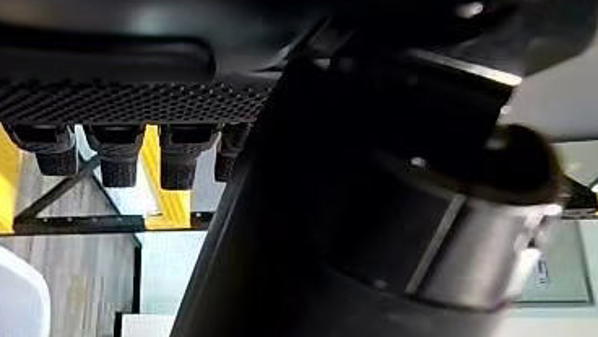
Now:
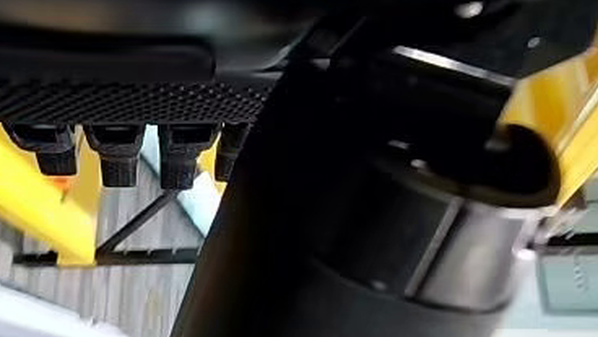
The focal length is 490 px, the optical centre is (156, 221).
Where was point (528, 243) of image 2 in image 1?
on the gripper
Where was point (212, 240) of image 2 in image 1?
on the gripper
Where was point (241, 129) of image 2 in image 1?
on the gripper
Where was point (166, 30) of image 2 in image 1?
on the gripper
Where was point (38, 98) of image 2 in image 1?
on the gripper
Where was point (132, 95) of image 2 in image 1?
on the gripper
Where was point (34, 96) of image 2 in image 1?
on the gripper
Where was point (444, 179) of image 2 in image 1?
on the gripper
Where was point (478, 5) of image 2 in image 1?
on the gripper
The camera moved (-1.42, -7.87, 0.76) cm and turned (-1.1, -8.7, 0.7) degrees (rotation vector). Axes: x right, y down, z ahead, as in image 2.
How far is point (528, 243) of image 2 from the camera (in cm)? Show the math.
Match in image 1: it moves with the camera, so can't triangulate
Depth: about 4.2 cm
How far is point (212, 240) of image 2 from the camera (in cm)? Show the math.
Match in image 1: it moves with the camera, so can't triangulate
Depth: about 5.2 cm
